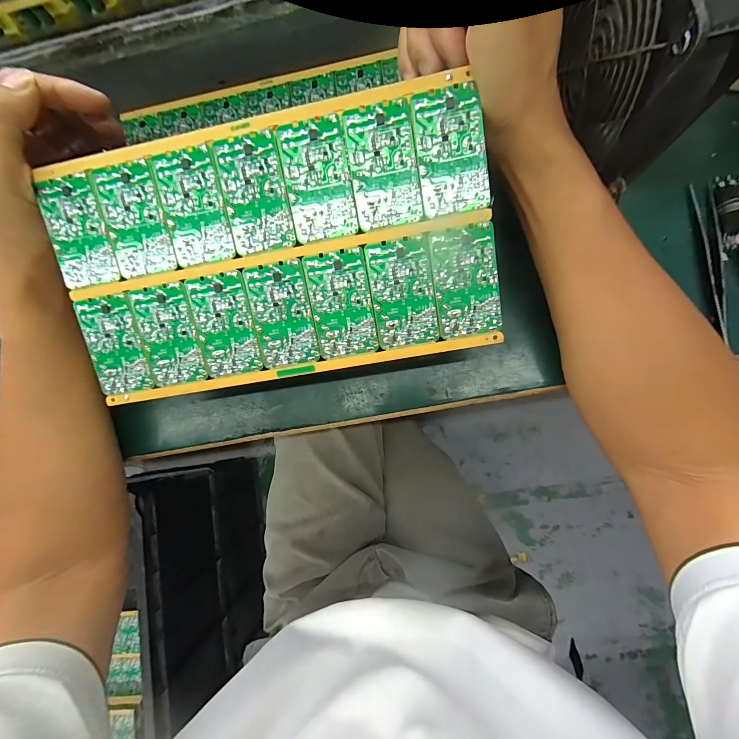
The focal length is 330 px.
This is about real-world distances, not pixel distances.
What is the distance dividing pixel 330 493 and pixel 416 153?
33.9 centimetres

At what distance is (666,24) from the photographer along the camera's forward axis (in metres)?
0.153

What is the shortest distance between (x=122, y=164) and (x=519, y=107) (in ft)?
0.736

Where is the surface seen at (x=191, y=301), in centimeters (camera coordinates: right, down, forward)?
(-11.1, -4.2, 20.5)

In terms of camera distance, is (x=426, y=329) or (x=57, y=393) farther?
(x=57, y=393)

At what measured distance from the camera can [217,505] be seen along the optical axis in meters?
0.817

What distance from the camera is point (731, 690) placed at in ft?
0.443

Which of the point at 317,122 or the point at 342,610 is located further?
the point at 342,610

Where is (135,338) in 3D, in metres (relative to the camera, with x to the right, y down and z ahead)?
(-0.151, -0.020, 0.212)

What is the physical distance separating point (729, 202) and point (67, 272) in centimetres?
45.3

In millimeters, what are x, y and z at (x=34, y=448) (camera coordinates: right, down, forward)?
(-235, 55, 231)

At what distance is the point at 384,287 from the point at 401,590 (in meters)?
0.340

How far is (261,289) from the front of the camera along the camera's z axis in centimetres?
20.1

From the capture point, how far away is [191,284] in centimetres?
20.3

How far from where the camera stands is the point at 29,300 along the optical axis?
22.9 cm

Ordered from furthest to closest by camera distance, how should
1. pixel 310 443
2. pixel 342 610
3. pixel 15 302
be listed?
1. pixel 310 443
2. pixel 342 610
3. pixel 15 302

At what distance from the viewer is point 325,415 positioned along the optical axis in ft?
0.859

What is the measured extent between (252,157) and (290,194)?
0.095 feet

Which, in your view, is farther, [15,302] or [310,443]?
[310,443]

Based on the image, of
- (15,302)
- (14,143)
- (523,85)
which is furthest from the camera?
(15,302)

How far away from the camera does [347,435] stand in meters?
0.385

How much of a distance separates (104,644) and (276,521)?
0.190m

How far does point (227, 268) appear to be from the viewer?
0.655ft
